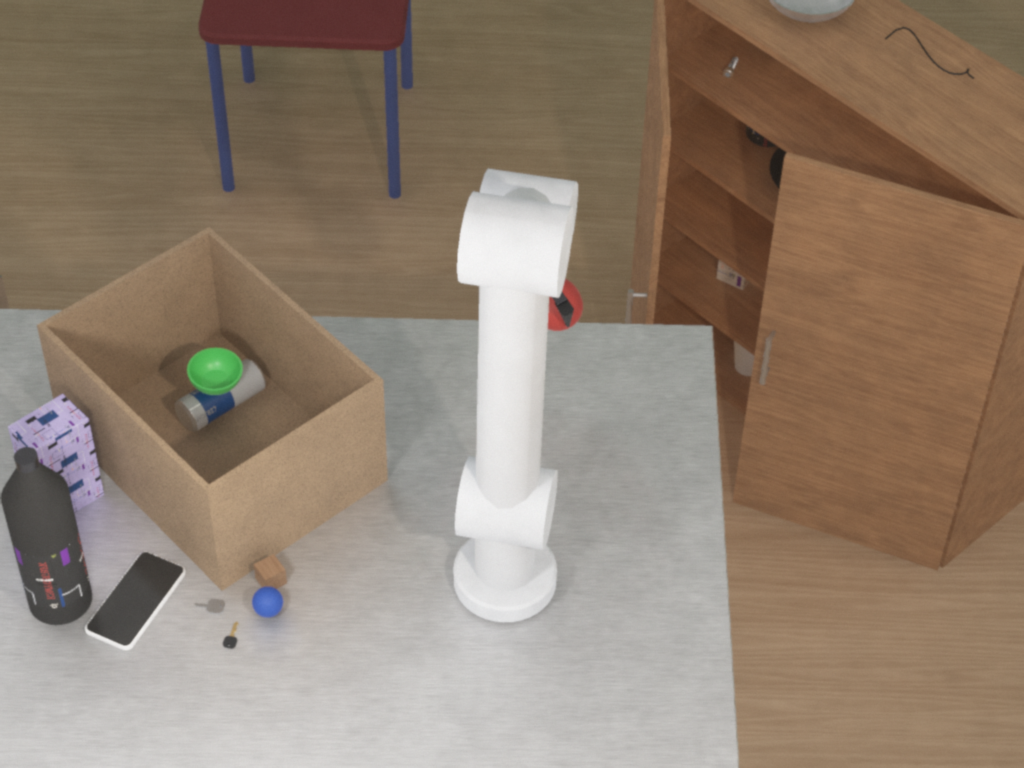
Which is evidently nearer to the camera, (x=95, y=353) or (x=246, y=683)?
(x=246, y=683)

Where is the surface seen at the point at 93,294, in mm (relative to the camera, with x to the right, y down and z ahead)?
(-596, -127, 3020)

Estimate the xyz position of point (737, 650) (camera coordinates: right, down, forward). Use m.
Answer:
(0.428, 0.505, 4.020)

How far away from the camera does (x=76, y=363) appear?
293.2cm

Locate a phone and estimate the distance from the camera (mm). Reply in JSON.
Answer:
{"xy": [135, 600], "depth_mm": 2927}

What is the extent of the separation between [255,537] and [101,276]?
1.859m

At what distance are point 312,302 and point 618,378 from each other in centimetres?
151.5

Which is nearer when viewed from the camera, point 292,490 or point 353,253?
point 292,490

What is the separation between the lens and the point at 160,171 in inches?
191.94

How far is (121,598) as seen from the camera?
115.29 inches

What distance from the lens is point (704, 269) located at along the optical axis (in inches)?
173.84

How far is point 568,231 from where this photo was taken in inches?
98.32

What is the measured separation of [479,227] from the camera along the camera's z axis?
8.059 feet

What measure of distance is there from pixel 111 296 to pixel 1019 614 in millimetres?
1956

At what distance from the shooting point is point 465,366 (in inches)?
127.40

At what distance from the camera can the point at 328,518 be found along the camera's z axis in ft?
9.951

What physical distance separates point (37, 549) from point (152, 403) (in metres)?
0.444

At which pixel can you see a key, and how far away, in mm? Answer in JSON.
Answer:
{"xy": [213, 606], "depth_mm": 2928}
